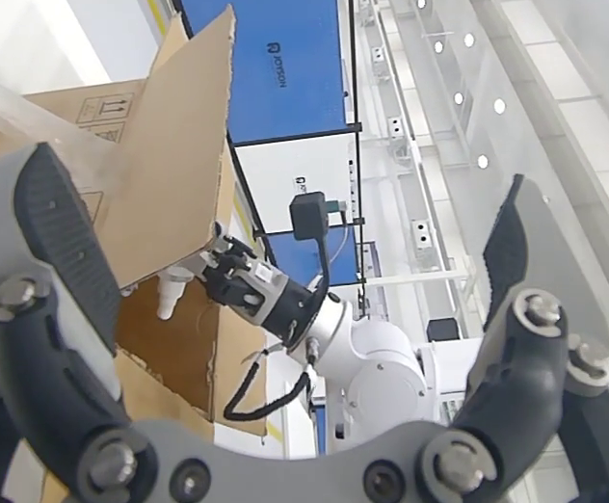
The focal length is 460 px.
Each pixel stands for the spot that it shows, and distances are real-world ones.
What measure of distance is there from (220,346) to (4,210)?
0.531 meters

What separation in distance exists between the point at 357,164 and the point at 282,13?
1646 millimetres

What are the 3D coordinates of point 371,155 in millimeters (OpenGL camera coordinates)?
(998, 1406, -6706)

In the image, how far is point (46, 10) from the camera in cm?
49.5

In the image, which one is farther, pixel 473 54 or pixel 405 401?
pixel 473 54

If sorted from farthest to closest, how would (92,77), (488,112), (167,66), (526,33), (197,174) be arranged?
(488,112) > (526,33) > (92,77) > (167,66) > (197,174)

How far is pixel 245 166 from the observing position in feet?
12.963

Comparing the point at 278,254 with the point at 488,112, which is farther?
the point at 488,112

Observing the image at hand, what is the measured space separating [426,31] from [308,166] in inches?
176.56

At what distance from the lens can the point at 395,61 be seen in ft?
22.293

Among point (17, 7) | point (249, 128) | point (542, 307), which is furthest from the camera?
point (249, 128)

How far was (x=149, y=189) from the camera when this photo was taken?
30.7cm

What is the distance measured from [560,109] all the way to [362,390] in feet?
17.647

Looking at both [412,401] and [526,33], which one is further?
[526,33]

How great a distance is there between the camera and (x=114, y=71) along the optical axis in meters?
2.007

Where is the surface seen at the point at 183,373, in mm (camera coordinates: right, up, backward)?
(-144, -144, -579)

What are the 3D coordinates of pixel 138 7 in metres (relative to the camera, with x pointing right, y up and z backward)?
(-0.902, 1.308, -2.249)

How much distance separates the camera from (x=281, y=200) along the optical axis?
4423 mm

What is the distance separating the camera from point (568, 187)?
5171mm

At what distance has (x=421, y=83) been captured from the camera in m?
6.956

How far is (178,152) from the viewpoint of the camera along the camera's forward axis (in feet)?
0.995

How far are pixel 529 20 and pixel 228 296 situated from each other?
6164mm
